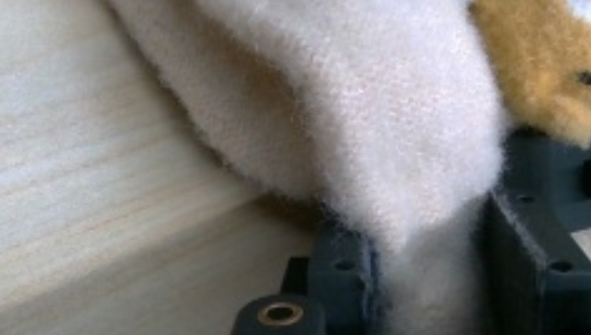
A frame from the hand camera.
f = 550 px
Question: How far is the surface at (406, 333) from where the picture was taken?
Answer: It's 3.2 inches away.

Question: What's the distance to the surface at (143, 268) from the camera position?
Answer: Approximately 3.7 inches.

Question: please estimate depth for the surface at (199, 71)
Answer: Roughly 3.5 inches from the viewpoint.

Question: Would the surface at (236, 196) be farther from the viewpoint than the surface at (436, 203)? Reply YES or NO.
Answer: YES

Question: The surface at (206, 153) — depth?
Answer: The surface at (206, 153) sits about 4.1 inches away.

